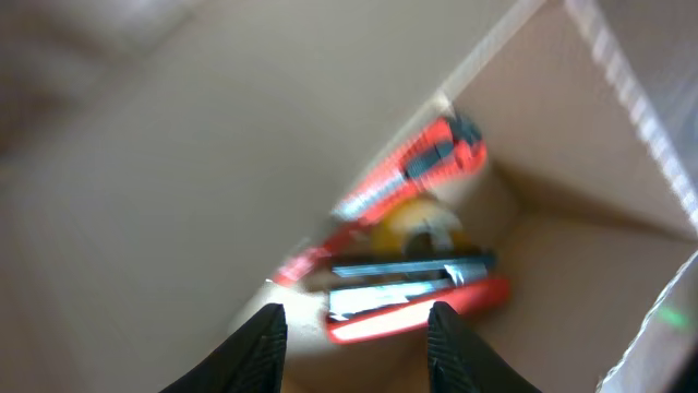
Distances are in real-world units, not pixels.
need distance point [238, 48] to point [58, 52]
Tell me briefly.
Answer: ~85 mm
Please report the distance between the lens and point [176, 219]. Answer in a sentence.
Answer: I'd say 109 mm.
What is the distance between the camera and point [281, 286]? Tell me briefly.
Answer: 192 mm from the camera.
